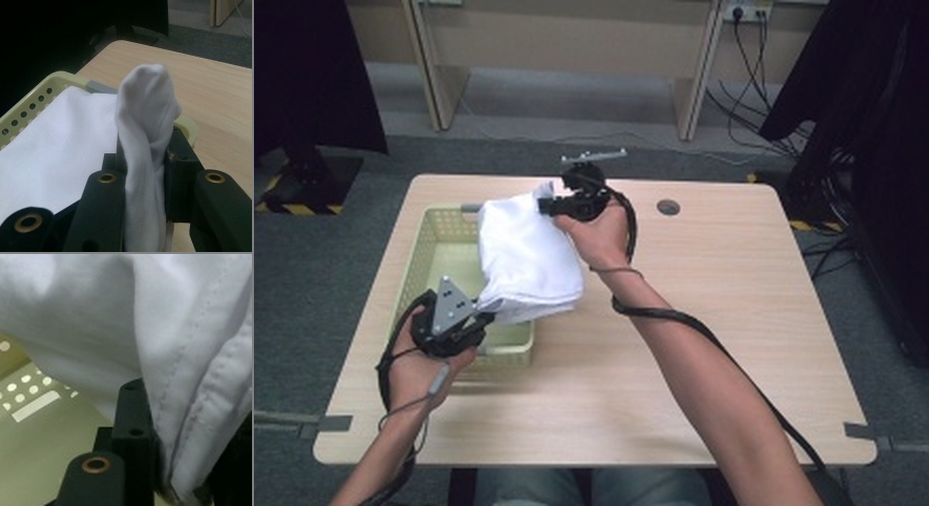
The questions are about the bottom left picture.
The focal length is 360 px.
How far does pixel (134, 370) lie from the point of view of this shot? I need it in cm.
12.3 cm
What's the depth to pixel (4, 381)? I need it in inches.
12.2 in
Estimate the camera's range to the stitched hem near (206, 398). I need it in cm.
7.1 cm
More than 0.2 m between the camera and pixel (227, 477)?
no
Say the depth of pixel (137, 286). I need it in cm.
8.6 cm
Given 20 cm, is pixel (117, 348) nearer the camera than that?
yes
